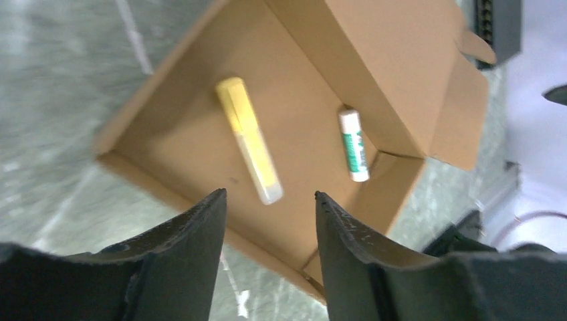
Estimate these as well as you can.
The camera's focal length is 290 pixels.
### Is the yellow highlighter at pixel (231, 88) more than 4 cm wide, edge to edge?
Nope

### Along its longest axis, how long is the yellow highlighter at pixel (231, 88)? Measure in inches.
About 4.6 in

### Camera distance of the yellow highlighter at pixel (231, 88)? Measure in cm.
About 23.0 cm

